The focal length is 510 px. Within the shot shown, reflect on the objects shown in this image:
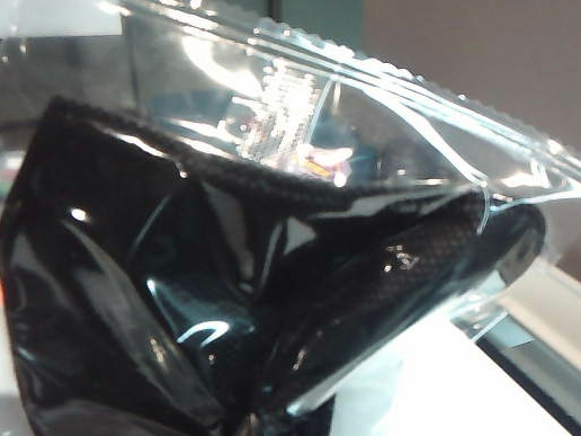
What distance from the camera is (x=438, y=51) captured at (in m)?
0.629

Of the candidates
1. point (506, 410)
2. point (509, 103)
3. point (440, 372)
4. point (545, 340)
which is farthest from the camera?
point (509, 103)

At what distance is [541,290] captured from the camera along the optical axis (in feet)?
1.658

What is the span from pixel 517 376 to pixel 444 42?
0.394 metres

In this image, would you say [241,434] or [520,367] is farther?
[520,367]

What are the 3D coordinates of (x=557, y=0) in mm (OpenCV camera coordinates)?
(245, -199, 465)

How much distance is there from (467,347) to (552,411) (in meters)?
0.088

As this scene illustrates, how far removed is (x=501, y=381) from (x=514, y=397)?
0.018 m

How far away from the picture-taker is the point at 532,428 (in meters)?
0.387

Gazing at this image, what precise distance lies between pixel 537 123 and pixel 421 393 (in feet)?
0.972

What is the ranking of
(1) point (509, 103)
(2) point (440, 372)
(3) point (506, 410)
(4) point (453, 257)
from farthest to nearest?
1. (1) point (509, 103)
2. (2) point (440, 372)
3. (3) point (506, 410)
4. (4) point (453, 257)

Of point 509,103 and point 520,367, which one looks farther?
point 509,103

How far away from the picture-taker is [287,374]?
0.281ft

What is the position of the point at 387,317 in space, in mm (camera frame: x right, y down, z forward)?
(17, 17, 86)

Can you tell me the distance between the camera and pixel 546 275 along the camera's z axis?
1.641 feet

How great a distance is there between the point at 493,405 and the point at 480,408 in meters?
0.013

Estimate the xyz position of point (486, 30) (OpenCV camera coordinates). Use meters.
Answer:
(0.212, -0.201, 0.551)

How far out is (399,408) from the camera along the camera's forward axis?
1.324ft

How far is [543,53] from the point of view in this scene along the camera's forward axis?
1.614 feet

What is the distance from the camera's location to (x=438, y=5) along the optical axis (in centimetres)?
61.3

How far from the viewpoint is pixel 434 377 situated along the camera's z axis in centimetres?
43.3

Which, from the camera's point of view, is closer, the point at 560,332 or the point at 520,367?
the point at 520,367

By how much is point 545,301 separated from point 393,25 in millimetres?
417
